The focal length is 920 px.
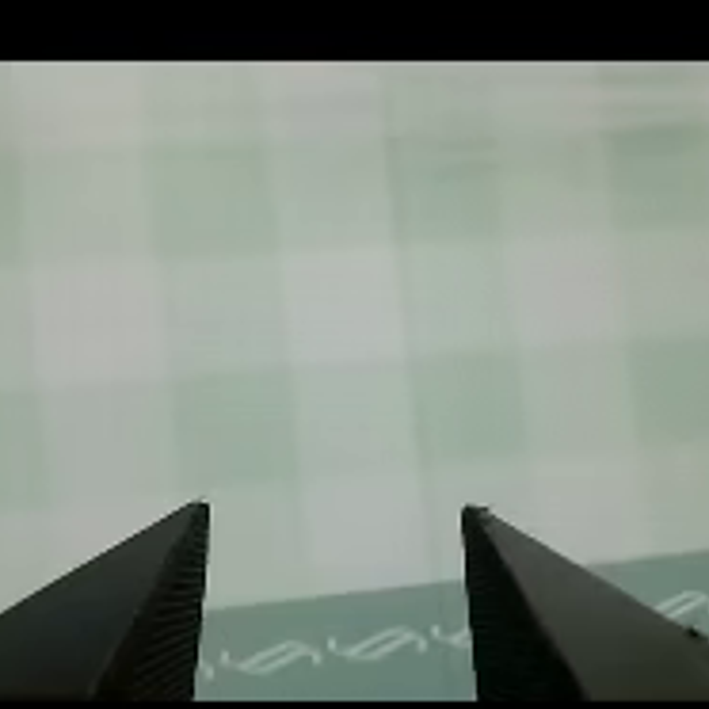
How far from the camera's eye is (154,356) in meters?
0.286

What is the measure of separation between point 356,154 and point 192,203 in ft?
0.183

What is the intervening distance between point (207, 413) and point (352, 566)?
2.65 inches

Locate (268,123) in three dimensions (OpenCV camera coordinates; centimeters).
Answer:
(-2.8, -7.4, 29.9)

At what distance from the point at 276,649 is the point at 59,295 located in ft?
0.427

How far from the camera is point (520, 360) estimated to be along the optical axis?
30.6 centimetres

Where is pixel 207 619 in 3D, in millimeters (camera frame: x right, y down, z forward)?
(-46, 83, 284)

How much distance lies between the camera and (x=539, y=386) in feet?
1.006

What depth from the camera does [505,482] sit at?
0.991 feet

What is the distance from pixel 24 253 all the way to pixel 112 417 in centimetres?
5.7

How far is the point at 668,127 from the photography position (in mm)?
322

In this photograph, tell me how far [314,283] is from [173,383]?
0.055 metres

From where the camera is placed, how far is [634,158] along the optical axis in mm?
319

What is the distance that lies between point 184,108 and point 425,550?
162 mm

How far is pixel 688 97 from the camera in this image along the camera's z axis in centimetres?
32.4

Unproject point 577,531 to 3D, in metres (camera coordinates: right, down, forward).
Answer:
(0.075, 0.060, 0.305)

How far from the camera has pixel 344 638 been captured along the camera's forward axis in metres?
0.290

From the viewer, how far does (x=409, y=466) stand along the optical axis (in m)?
0.297
